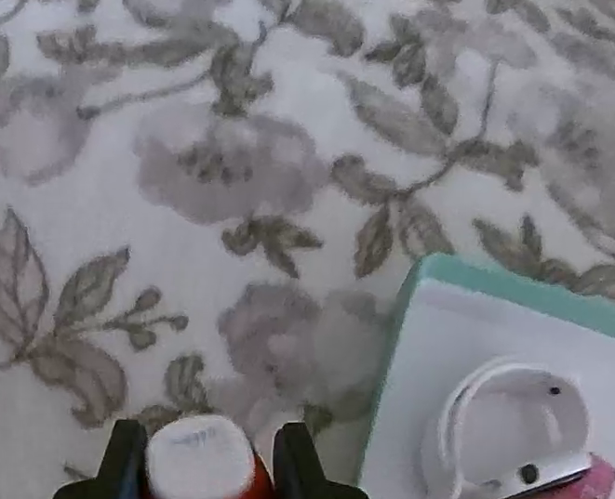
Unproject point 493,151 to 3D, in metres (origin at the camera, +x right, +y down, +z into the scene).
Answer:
(0.083, -0.043, 0.241)

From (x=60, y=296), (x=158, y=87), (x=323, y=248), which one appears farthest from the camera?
(x=158, y=87)

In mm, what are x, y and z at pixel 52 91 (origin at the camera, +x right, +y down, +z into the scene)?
(-108, -71, 225)

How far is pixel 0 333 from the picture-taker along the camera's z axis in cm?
17.2

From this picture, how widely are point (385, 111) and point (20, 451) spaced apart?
0.634 ft

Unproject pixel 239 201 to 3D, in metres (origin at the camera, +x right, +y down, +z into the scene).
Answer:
(-0.025, -0.018, 0.211)

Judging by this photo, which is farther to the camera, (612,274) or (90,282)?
(612,274)

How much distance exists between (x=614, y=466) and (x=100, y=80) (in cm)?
25.9

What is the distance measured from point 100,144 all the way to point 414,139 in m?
0.129

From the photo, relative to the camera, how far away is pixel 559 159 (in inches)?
9.69

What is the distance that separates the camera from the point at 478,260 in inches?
8.45

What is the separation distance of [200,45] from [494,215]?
0.483 ft

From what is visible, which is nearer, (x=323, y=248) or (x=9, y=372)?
(x=9, y=372)

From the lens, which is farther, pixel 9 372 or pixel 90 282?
pixel 90 282

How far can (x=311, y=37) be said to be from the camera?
10.16 inches

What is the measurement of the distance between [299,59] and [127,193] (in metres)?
0.101

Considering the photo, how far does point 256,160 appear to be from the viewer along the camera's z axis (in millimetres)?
220

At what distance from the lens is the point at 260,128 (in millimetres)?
228

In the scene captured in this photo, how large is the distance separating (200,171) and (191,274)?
4.4cm

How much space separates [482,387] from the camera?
18.1 centimetres

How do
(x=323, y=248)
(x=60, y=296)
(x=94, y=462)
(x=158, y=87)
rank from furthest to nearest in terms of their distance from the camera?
(x=158, y=87) → (x=323, y=248) → (x=60, y=296) → (x=94, y=462)

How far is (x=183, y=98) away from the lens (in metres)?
0.230

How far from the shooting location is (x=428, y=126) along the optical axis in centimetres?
24.1
